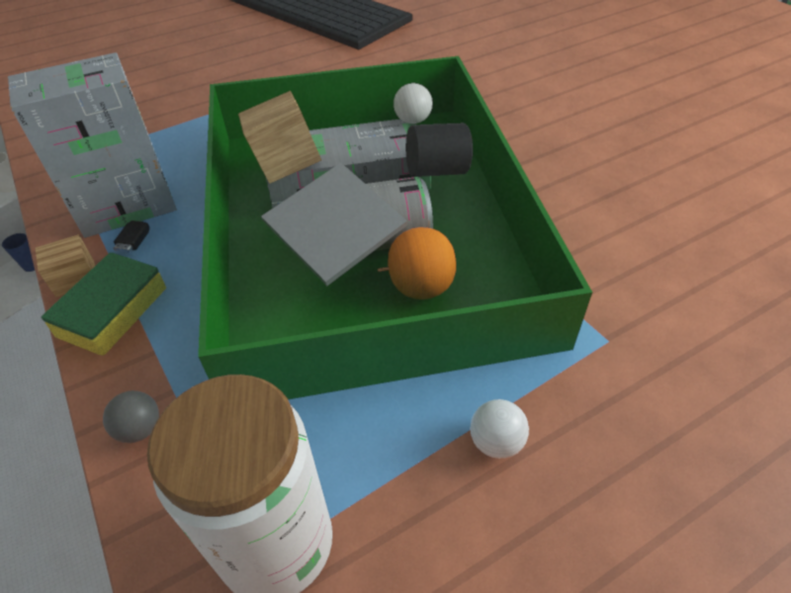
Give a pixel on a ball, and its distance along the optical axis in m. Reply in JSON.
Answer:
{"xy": [499, 429], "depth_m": 0.415}

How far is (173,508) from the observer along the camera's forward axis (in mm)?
285

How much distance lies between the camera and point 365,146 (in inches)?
24.81

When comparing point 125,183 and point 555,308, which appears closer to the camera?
point 555,308

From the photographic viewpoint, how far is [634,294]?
0.55 meters

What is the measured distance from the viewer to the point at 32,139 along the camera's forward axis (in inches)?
20.95

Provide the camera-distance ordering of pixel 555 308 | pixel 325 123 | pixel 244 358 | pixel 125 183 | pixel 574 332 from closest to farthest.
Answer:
pixel 244 358, pixel 555 308, pixel 574 332, pixel 125 183, pixel 325 123

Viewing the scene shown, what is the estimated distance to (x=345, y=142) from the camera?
0.64 m

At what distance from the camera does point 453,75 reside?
28.69 inches

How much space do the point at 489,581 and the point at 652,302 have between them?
0.30 metres

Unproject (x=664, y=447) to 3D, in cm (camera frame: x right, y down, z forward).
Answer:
(20.6, 11.5, 44.6)

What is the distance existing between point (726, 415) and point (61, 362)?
21.98 inches

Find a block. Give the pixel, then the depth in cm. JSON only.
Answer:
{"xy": [63, 263], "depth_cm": 54.5}

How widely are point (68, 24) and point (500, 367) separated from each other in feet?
3.13

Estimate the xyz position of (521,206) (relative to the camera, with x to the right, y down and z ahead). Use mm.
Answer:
(122, -87, 566)

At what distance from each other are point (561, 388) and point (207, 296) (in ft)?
0.97

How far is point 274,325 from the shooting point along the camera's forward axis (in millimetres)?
531

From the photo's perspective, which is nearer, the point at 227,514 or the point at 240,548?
the point at 227,514

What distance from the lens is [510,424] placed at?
0.42 m
